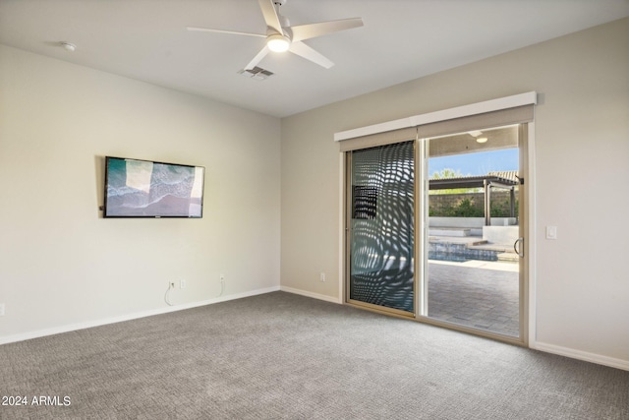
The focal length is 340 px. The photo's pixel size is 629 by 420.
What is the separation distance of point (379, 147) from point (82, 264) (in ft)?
12.6

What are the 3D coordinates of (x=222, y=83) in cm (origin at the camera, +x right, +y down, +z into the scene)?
(-116, -160, 433)

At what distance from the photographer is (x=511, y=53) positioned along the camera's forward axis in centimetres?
345

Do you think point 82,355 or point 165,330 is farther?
point 165,330

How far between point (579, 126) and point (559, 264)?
126 centimetres

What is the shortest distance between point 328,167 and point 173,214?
2.27 m

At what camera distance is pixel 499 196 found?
3955mm

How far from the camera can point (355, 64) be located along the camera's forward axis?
12.4ft

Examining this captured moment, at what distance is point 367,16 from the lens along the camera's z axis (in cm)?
287

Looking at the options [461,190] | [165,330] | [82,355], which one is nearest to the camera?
[82,355]

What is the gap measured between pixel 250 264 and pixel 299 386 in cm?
307

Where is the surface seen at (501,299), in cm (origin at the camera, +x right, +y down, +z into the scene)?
(269, 129, 492)

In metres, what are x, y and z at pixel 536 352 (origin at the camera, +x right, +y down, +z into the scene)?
(2.06, 1.32, 3.18)

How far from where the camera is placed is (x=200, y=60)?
369 cm

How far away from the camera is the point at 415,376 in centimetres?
270

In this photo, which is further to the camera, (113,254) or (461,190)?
(461,190)

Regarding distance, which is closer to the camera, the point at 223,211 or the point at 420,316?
the point at 420,316

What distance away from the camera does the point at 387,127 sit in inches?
171

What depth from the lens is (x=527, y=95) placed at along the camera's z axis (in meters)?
3.27

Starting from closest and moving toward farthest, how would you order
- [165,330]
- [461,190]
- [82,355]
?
[82,355], [165,330], [461,190]

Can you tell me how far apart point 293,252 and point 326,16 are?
12.0ft

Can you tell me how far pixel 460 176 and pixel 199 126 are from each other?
366 cm

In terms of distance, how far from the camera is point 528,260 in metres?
3.32
